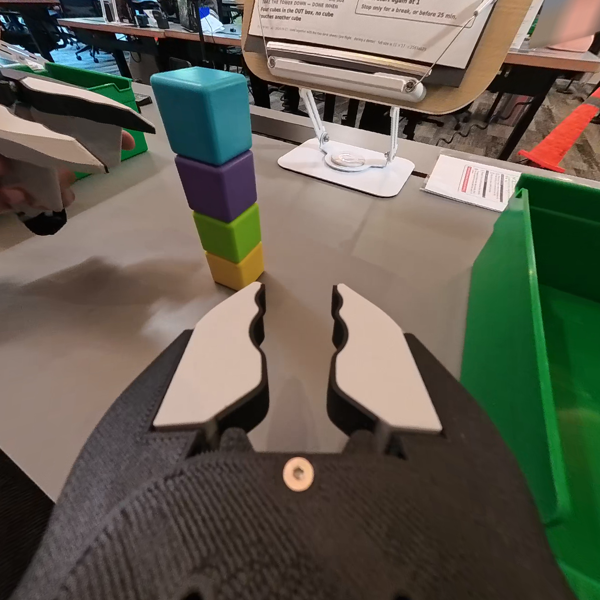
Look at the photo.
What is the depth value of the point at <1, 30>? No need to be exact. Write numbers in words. two hundred seventy centimetres
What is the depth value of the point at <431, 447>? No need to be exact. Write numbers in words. six centimetres
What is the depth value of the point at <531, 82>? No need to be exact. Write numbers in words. one hundred nineteen centimetres
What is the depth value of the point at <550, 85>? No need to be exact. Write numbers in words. one hundred seventeen centimetres
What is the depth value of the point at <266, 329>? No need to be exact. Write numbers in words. twenty-four centimetres
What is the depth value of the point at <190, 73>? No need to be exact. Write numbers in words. fifteen centimetres
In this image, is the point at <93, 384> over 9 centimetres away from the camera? yes
